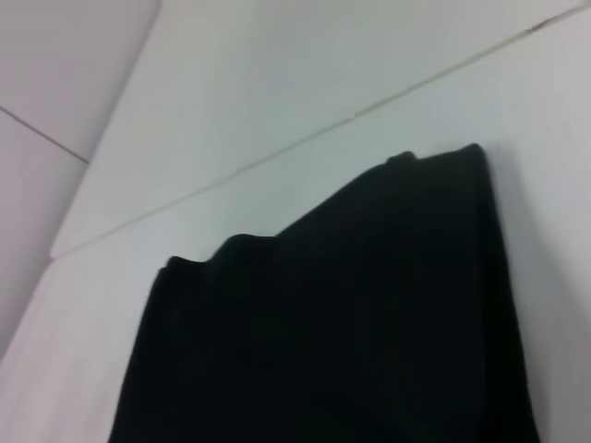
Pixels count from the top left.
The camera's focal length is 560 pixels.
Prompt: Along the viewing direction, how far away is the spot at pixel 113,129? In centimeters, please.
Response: 87.2 centimeters

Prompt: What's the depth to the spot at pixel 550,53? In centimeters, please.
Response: 30.3 centimeters

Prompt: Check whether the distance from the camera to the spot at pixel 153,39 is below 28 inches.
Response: no

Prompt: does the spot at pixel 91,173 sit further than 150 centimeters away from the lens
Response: no

